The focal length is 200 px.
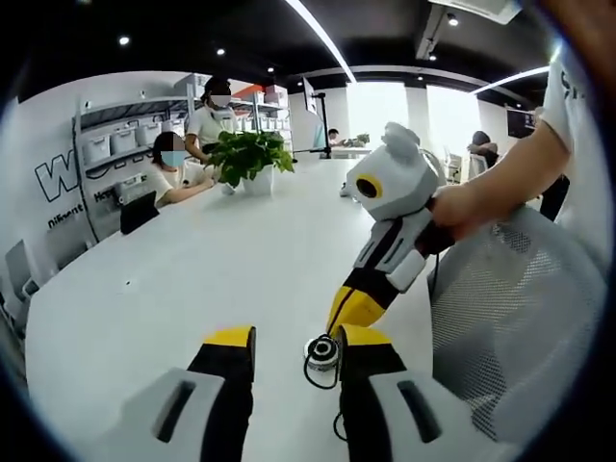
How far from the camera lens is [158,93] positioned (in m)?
1.81

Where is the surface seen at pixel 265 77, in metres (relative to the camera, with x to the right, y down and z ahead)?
(-0.926, -3.726, 3.735)

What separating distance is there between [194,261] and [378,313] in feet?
1.35

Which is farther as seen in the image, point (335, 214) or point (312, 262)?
point (335, 214)

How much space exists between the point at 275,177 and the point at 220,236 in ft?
2.49

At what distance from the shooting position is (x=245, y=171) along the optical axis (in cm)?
77.9

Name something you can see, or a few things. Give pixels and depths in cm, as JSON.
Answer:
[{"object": "metal wheel", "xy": [325, 354], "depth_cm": 19.1}]

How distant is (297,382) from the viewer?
17.7cm

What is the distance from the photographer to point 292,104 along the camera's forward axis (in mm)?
5155

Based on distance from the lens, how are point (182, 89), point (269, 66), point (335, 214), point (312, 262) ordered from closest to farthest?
point (312, 262) → point (335, 214) → point (182, 89) → point (269, 66)

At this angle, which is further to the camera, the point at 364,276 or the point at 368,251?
the point at 368,251

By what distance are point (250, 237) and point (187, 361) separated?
346mm

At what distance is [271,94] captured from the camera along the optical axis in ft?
12.54

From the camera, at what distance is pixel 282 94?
4.06 metres

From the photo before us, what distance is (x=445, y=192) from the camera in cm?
15.9

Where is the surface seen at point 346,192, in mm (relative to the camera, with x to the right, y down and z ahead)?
(155, -153, 729)

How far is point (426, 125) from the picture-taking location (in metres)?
4.20

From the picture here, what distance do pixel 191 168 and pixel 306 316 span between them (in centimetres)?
130.9
